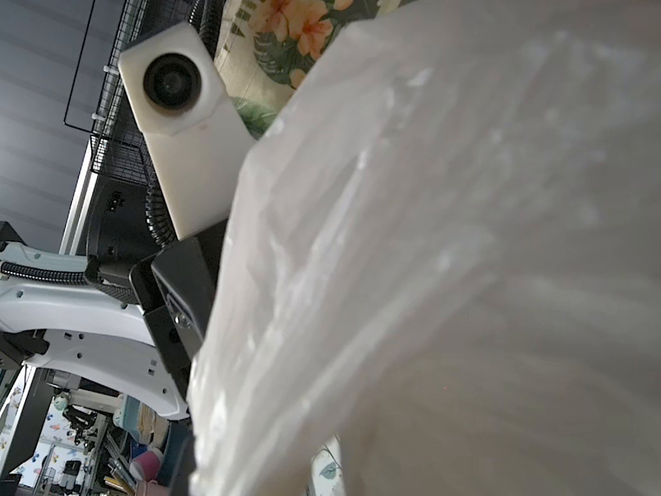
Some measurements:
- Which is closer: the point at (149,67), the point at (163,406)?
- the point at (149,67)
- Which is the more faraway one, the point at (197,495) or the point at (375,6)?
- the point at (375,6)
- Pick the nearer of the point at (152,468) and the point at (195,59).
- the point at (195,59)
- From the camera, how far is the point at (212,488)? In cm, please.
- 6.9 centimetres
